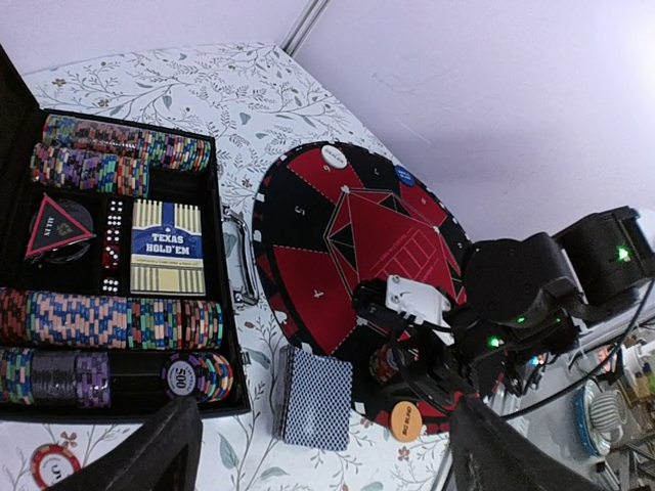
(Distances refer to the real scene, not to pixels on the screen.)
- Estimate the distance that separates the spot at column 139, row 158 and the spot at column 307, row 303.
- approx. 9.1 inches
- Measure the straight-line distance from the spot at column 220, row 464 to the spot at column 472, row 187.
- approx. 26.3 inches
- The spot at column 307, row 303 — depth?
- approx. 14.5 inches
